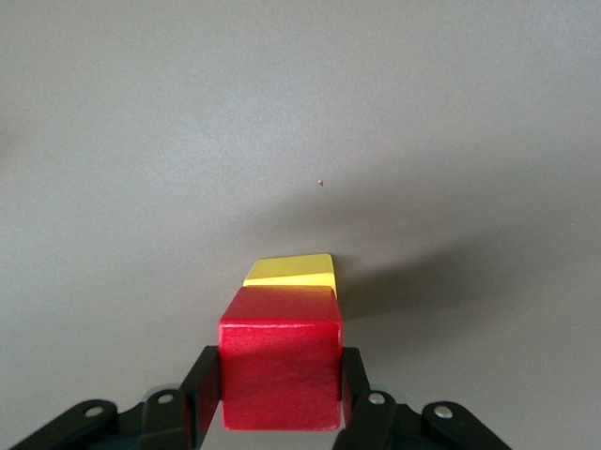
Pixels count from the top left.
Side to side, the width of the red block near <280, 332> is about 0.049 m.
